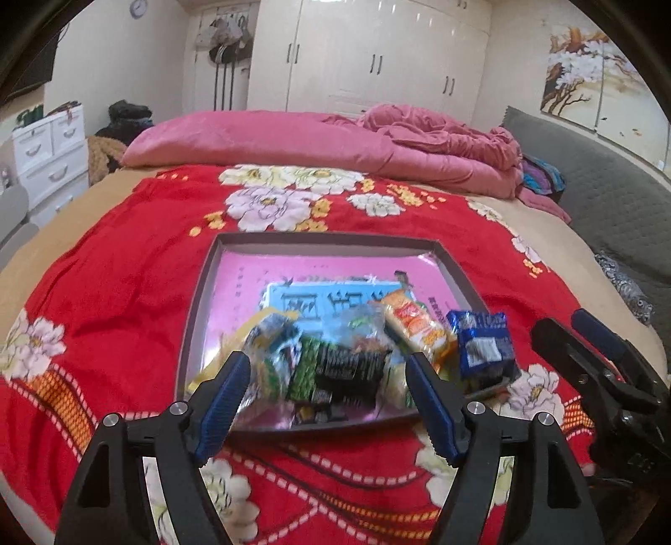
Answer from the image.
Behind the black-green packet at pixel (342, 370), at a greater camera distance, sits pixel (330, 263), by 6.0 in.
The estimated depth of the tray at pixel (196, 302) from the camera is 8.5 in.
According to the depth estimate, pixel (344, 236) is 12.8 in from the camera.
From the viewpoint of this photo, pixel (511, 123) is 54.1 in away.
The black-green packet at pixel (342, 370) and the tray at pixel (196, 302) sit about 5.8 in from each other.
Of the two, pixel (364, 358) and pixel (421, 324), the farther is pixel (421, 324).
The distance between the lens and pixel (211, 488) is 4.9 in.
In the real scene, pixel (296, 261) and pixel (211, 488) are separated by 10.1 in, point to point.
